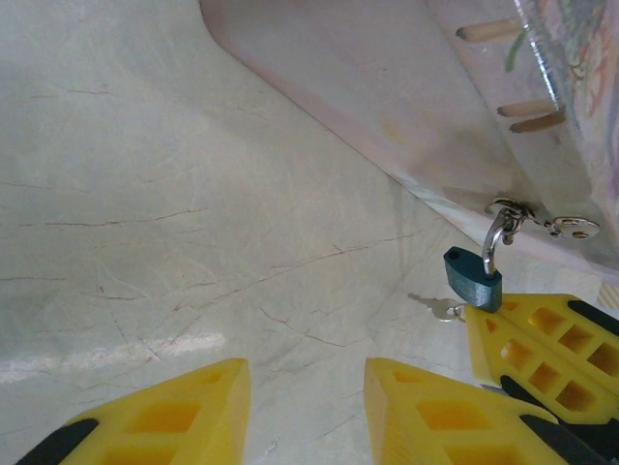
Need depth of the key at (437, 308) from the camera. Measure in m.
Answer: 0.242 m
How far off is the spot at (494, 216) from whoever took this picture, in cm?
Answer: 16.4 cm
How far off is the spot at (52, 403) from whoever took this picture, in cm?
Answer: 10.8 cm
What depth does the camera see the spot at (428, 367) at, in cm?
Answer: 25.5 cm
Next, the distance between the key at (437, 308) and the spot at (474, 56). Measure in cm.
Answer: 19.8 cm
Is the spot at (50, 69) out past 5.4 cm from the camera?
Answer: yes
